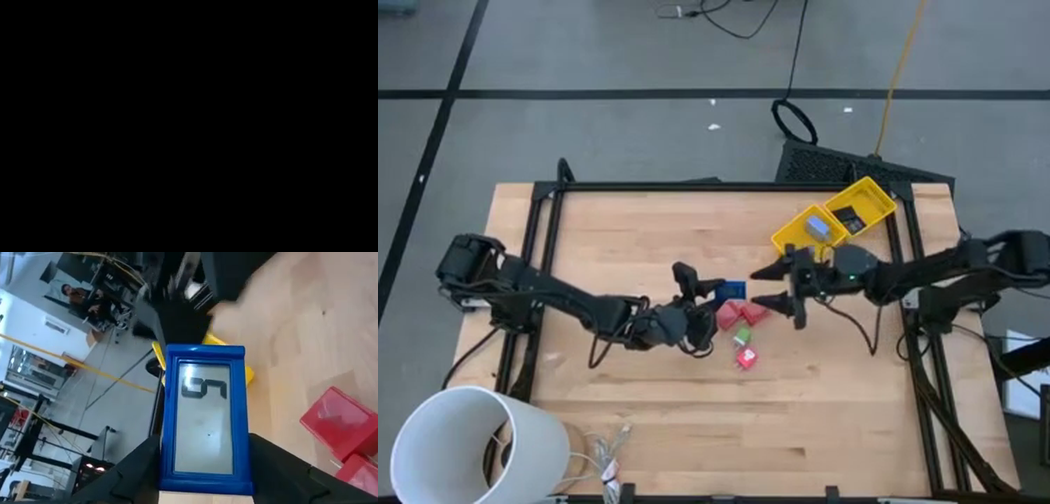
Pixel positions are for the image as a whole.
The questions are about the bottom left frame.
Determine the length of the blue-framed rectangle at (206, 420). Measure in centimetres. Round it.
6 cm.
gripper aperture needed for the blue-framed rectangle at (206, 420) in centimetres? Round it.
Roughly 3 cm.
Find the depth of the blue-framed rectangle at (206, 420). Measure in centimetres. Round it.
10 cm or so.
